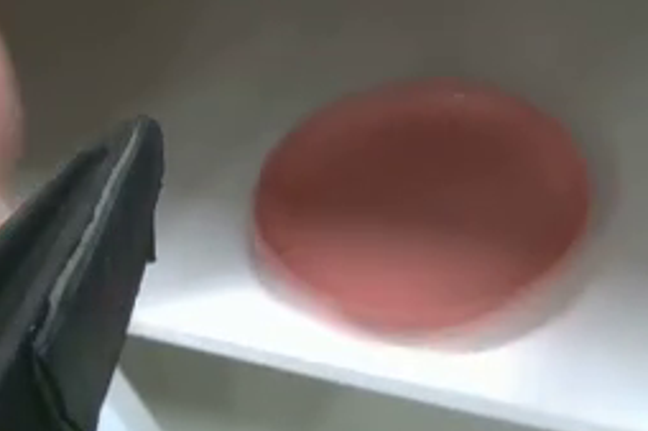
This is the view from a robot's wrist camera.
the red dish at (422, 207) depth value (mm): 447
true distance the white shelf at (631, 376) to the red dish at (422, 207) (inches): 5.4
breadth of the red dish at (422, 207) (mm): 180
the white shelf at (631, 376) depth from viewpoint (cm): 38.9
